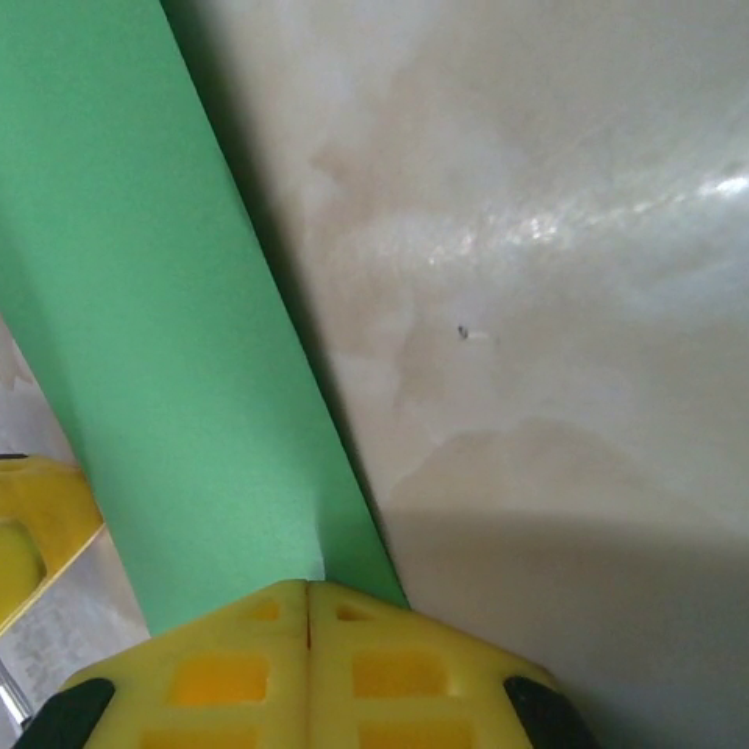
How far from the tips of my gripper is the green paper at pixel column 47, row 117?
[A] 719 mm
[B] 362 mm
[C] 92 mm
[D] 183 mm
C
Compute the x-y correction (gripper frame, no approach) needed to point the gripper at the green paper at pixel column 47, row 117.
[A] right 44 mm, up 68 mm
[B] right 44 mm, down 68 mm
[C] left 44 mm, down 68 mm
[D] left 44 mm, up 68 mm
D
